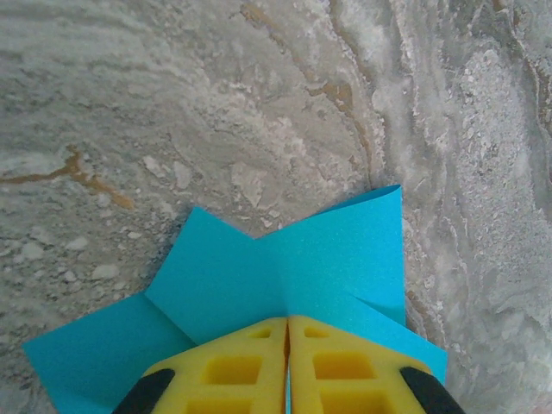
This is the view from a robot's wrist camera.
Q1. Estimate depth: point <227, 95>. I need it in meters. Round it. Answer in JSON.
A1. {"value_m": 0.07}

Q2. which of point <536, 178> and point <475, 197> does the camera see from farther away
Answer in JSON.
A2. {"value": "point <536, 178>"}

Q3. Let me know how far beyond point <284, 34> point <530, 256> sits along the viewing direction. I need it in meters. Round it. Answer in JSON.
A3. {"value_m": 0.10}

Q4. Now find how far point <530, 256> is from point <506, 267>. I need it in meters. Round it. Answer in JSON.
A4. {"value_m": 0.03}

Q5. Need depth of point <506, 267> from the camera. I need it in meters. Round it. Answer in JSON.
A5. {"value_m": 0.17}

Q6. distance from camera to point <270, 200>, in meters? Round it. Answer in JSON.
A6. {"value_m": 0.08}

